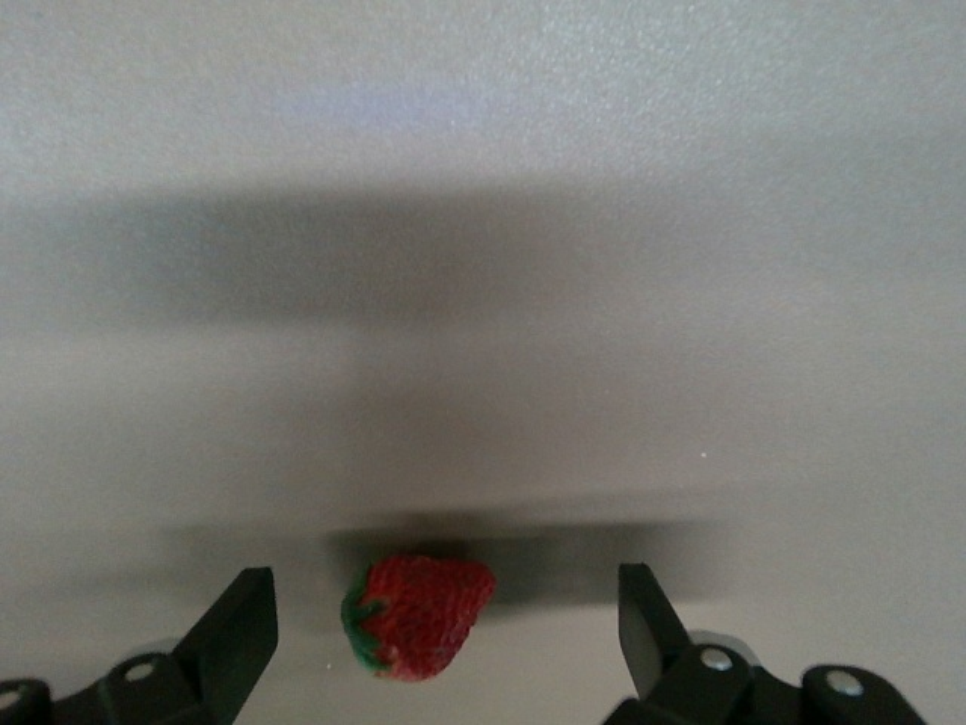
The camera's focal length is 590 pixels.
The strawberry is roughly 0.03 meters across.
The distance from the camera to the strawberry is 0.15 meters.
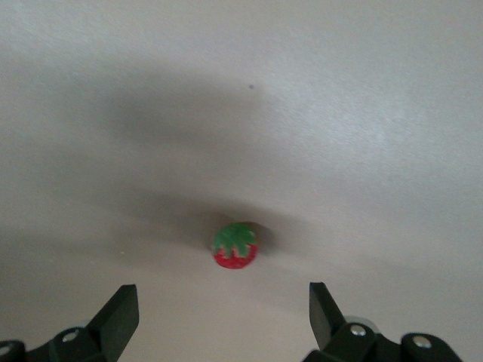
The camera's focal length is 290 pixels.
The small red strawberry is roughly 0.03 meters across.
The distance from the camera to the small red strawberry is 0.19 meters.
